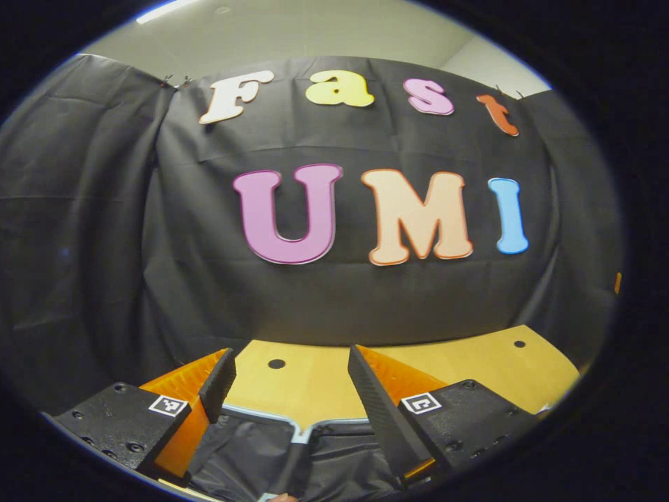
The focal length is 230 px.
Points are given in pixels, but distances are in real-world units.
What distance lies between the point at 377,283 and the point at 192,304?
0.624m

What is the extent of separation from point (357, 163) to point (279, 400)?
0.720 m

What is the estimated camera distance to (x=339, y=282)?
24.53 inches

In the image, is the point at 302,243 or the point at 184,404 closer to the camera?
the point at 184,404

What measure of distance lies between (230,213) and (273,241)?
0.171 m

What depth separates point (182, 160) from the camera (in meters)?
0.585

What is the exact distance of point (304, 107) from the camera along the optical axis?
0.568 m

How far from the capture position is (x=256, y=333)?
2.181ft

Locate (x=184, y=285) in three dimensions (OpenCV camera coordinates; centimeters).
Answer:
(-51.2, 13.7, 63.4)

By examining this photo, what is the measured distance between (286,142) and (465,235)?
622 millimetres

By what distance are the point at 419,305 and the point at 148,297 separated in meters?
0.926

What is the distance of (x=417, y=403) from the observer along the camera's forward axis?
0.063 metres

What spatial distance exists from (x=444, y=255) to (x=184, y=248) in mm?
824

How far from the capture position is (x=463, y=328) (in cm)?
63.4

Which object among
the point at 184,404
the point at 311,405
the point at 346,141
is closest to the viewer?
the point at 184,404

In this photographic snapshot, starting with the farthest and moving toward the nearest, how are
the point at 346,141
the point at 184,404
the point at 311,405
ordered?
the point at 346,141
the point at 311,405
the point at 184,404

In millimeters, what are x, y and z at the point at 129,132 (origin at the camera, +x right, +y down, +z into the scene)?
(-699, -511, 427)

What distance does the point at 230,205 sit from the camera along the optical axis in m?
0.601

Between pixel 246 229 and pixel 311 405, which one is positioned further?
pixel 246 229

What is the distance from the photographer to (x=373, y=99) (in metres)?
0.566

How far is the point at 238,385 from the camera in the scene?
42.7cm

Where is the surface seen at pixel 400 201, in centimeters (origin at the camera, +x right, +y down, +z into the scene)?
(18.8, -15.5, 59.2)
